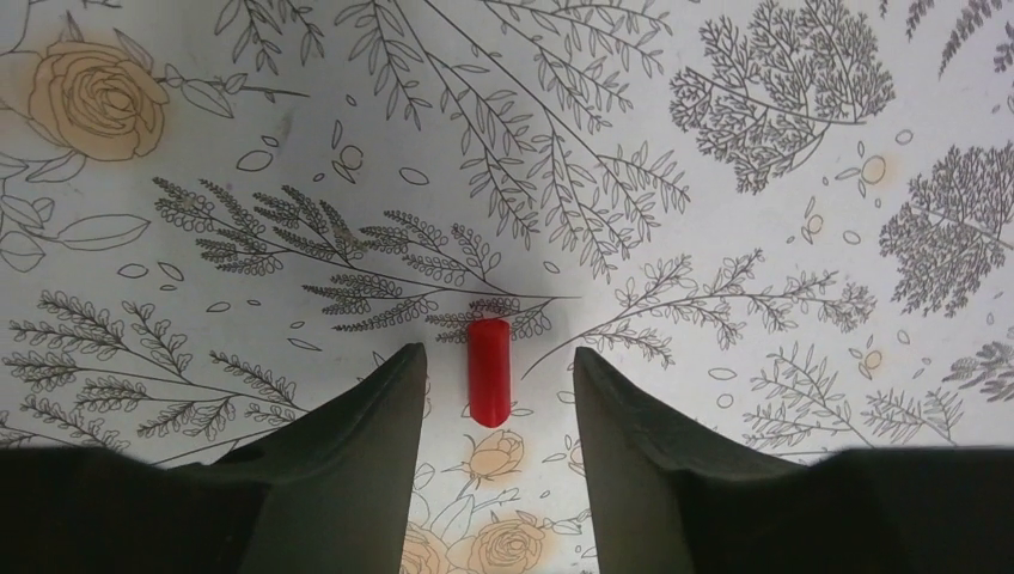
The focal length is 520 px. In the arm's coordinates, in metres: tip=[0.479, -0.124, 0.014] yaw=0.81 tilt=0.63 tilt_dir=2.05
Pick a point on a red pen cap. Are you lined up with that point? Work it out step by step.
Red pen cap: at (488, 372)
Going straight down, the gripper lands at: (500, 353)
Offset right in the image ≈ -0.004 m
Offset up in the image ≈ -0.006 m
Image right, in the arm's axes = (cos(yaw), sin(yaw)) = (cos(0.81), sin(0.81)) = (0.689, 0.724)
Image up, in the arm's axes = (-sin(yaw), cos(yaw)) = (-0.724, 0.689)
Move = offset right × image right + offset up × image up = -0.004 × (0.689, 0.724) + (-0.006) × (-0.724, 0.689) = (0.002, -0.007) m
New position = tip + move = (0.479, -0.124) + (0.002, -0.007) = (0.481, -0.131) m
Distance to move = √(0.002² + (-0.007)²) = 0.007 m
Lined up (within 0.02 m)? 0.007 < 0.02, so yes
